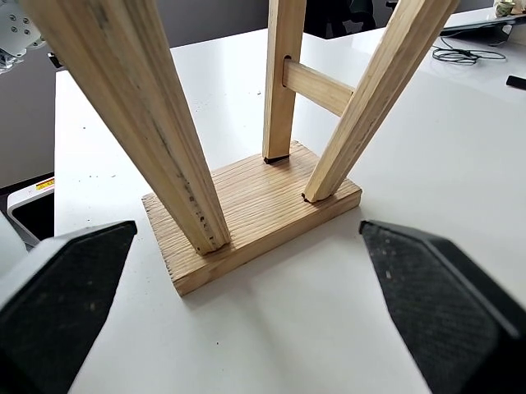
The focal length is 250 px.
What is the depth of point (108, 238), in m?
0.081
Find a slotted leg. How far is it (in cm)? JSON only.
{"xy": [417, 20], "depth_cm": 14.1}
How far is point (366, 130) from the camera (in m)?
0.205
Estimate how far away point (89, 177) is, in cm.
36.5
